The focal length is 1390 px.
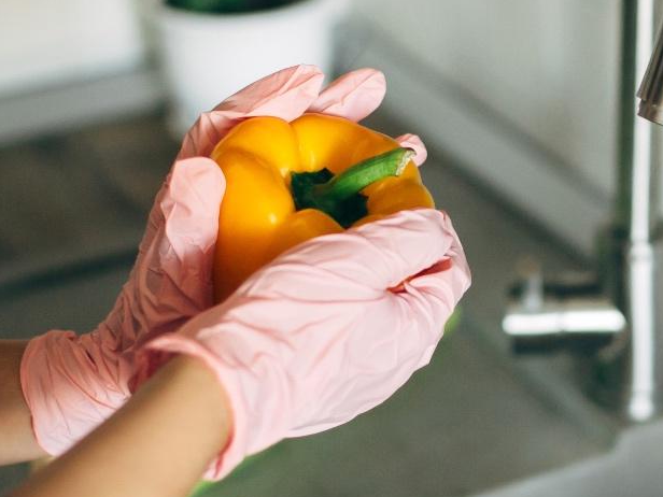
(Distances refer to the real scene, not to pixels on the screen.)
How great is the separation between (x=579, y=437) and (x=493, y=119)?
17.2 inches

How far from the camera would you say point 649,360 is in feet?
3.11

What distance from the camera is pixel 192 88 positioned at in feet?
4.33

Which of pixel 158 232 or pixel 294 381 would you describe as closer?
pixel 294 381

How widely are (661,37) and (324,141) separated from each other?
194mm

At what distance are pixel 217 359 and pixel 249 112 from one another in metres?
0.20

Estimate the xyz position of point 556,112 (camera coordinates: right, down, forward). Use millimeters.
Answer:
(201, -121, 1229)

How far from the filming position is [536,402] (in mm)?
1020

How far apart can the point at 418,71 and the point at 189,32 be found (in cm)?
26

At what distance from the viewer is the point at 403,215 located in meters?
0.67

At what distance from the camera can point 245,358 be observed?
605mm

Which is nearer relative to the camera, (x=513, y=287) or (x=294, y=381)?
(x=294, y=381)

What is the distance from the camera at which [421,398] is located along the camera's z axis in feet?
3.40

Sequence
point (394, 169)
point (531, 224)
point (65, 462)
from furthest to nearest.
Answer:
point (531, 224)
point (394, 169)
point (65, 462)

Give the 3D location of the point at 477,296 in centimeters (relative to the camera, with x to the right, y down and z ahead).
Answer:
(12, 4, 113)

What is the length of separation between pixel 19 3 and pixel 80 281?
39 cm

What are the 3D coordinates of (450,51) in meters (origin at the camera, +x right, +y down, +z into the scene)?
(0.12, -0.20, 1.38)

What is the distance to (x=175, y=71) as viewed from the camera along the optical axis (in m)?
1.33

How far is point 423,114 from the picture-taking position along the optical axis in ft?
4.50

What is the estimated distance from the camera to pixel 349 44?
1510 mm

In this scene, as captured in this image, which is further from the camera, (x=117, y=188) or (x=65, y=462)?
(x=117, y=188)

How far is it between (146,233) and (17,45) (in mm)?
777

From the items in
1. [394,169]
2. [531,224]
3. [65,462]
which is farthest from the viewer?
[531,224]
